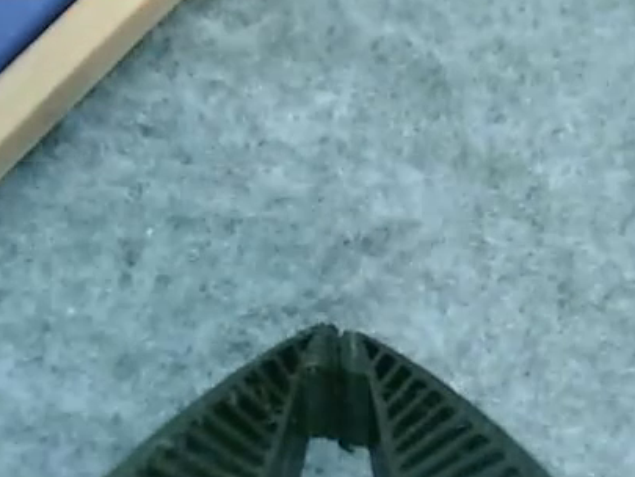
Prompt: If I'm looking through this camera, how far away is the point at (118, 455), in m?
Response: It's about 0.140 metres away.

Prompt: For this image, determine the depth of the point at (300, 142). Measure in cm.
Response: The depth is 14.4 centimetres.

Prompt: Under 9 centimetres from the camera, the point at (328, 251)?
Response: No

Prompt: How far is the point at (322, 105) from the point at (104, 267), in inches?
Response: Roughly 2.1 inches.

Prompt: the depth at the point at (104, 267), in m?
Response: That's 0.144 metres.

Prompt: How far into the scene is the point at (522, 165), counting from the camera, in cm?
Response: 14.0 centimetres from the camera.

